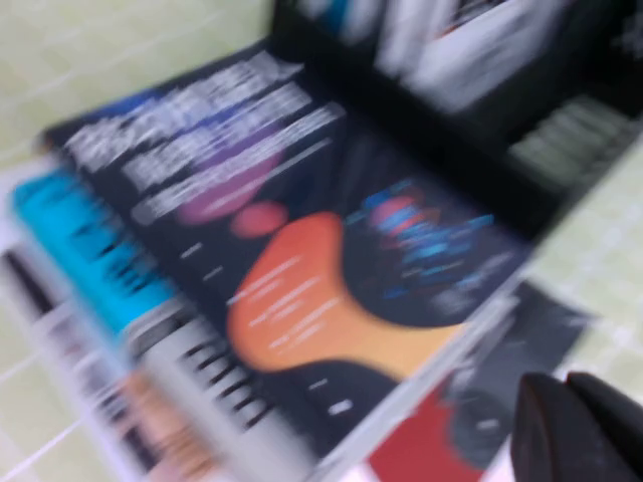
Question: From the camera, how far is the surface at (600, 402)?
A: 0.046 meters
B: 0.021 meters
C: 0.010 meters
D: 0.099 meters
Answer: D

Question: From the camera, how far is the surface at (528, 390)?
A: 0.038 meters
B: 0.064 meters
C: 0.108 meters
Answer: C

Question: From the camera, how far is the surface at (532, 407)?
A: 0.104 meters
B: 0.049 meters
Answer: A

